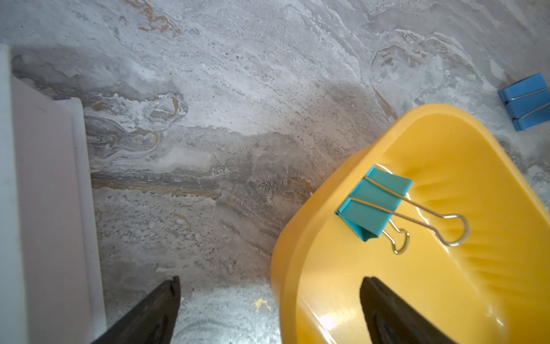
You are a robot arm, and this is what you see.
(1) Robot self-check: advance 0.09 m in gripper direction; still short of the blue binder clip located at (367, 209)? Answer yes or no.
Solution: No.
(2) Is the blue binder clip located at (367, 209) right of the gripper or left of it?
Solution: Right.
